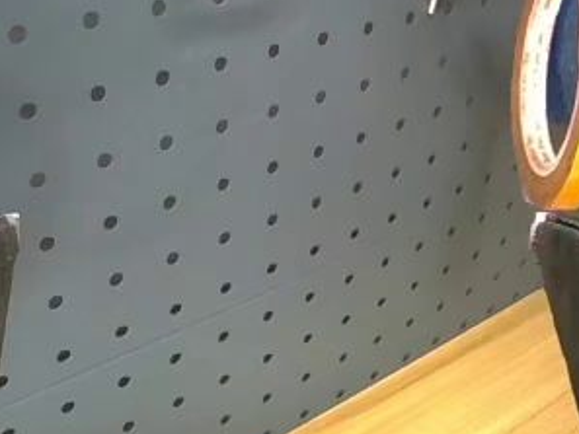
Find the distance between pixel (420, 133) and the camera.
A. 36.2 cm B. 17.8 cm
A
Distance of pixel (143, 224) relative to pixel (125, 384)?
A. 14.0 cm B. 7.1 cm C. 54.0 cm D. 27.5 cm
B
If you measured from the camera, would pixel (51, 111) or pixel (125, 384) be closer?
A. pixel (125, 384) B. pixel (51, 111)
B
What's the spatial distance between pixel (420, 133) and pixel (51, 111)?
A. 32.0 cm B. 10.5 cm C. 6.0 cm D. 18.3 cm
D
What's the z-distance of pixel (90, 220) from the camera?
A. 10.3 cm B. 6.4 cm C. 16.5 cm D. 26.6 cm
D
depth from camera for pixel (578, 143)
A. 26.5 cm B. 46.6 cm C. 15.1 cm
A
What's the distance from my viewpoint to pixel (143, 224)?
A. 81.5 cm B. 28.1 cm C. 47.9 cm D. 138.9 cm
B
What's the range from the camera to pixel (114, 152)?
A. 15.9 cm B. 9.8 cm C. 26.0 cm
C
